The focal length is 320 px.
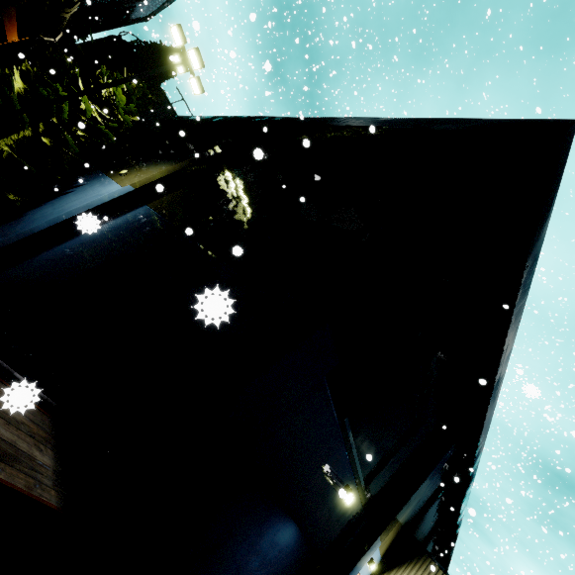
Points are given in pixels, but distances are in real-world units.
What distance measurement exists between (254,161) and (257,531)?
36.7 feet

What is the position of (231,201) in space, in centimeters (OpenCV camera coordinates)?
(-169, -260, 948)

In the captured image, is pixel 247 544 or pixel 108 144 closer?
pixel 247 544

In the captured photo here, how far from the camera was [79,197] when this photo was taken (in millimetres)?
14248

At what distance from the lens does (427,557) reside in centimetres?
1273

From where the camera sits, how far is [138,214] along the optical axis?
10.6 metres

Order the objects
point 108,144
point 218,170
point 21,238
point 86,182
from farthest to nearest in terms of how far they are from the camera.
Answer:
1. point 108,144
2. point 86,182
3. point 218,170
4. point 21,238

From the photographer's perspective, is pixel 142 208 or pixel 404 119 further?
pixel 142 208

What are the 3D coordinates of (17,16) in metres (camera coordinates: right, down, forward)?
(-12.99, -13.06, 15.12)

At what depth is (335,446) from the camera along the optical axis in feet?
22.7

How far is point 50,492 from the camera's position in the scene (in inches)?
95.1

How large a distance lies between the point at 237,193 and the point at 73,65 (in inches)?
453

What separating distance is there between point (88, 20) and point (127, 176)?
14.0 m

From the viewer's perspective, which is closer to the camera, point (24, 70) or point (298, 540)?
point (298, 540)

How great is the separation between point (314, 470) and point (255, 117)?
1256cm

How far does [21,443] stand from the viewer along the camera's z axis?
2.45 m

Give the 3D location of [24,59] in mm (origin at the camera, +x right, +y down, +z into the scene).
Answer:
(-11795, -10222, 14131)

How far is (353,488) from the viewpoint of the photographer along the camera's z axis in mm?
8613

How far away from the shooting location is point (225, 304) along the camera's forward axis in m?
1.47

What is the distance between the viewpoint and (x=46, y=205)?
14.6m

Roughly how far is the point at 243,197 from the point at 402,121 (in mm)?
4721

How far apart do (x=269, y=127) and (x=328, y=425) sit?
33.0 ft

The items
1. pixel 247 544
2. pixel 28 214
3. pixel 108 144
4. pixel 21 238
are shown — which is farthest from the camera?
pixel 108 144
